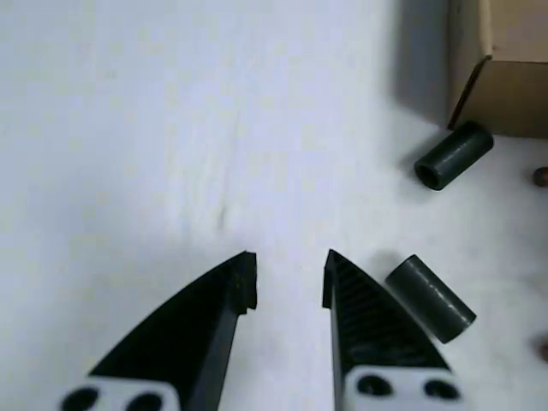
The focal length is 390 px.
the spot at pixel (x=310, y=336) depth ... 17.0 cm
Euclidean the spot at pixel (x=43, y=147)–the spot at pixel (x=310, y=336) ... 19.6 cm
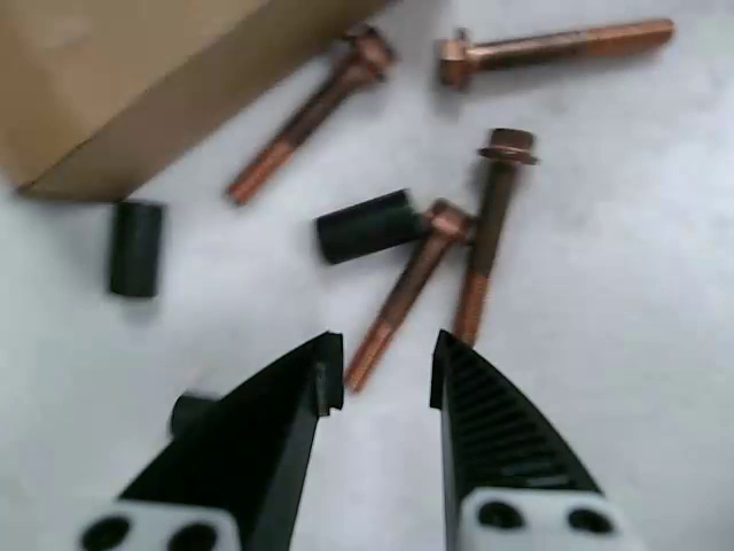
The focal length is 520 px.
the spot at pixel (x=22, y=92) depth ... 17.3 cm
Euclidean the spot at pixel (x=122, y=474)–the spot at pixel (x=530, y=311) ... 17.2 cm
